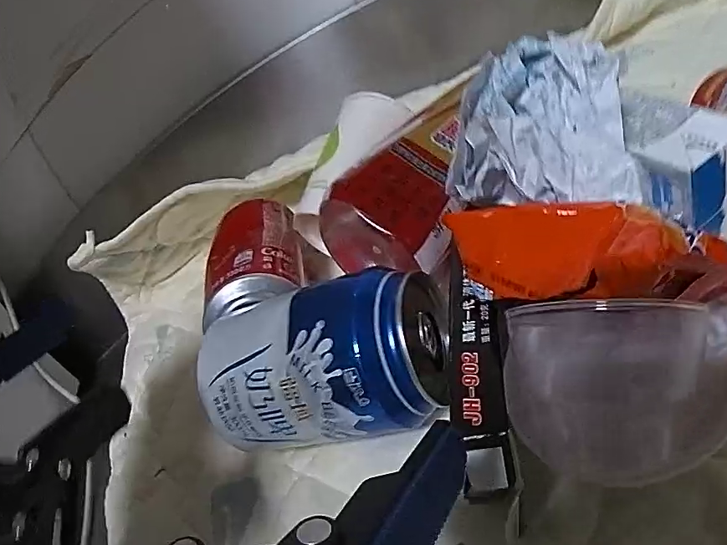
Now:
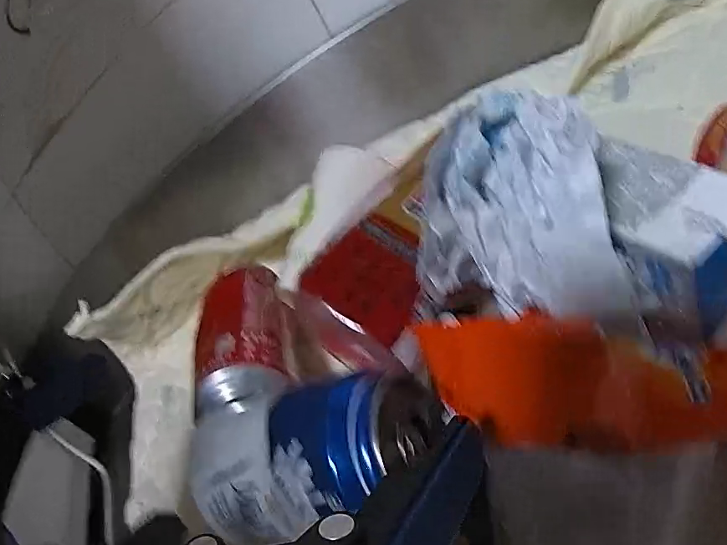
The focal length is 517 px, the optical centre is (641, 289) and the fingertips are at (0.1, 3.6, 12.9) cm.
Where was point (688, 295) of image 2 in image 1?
[684, 203]
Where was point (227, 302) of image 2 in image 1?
[245, 224]
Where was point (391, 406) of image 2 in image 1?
[412, 301]
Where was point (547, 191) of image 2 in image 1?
[572, 108]
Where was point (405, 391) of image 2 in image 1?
[422, 293]
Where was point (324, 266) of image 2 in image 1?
[356, 178]
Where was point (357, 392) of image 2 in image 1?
[384, 284]
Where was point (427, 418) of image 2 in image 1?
[437, 318]
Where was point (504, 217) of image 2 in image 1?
[535, 125]
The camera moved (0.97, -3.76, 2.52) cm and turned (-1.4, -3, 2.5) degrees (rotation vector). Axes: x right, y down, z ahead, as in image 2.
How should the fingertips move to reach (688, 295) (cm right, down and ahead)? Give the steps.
Same point in image 1: (684, 203)
Lens distortion: small
Without the rotation = (684, 203) rotated by (1.4, 3, -2.5) degrees = (708, 187)
Parallax in y = 187 - 295 = -108 px
Pixels from centre = 187 - 289 = -102 px
Depth = (focal length * move down - pixels from centre * move ahead) / parallax = (517 * (-3.76) - (-102) * 2.52) / (-108) = (-1943.92 - (-257.04)) / (-108) = -1686.88 / (-108) = 15.6 cm
Right of the camera = (x - centre x) * depth / focal length = (688 - 641) * 15.6 / 517 = 1.4 cm
Down from the camera = (y - centre y) * depth / focal length = (295 - 289) * 15.6 / 517 = 0.2 cm
Offset = (right, down, depth) - fingertips = (1.4, 0.2, 15.6) - (0.1, 3.6, 12.9) = (1.3, -3.4, 2.7) cm
If I closed now, would that point be between the fingertips? no
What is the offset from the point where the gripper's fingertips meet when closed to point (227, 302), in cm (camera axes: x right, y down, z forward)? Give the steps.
Same point in image 1: (245, 224)
Lens distortion: too large to triangulate
Estimated depth ~ 20.7 cm
Right of the camera ~ -21.7 cm
Down from the camera ~ 0.7 cm
Offset = (right, down, depth) - fingertips = (-21.7, 0.7, 20.7) - (0.1, 3.6, 12.9) = (-21.8, -2.9, 7.8) cm
If I closed now, would that point be between the fingertips? no
